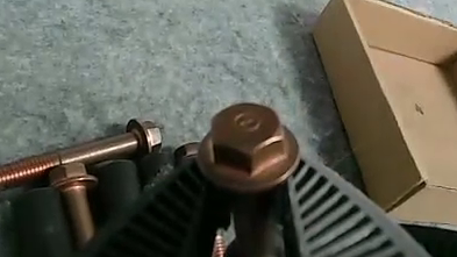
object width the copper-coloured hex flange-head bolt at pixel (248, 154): 2.0 cm.
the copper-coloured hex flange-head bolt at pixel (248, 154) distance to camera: 10.7 cm.
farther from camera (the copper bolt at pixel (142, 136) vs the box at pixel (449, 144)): The box.
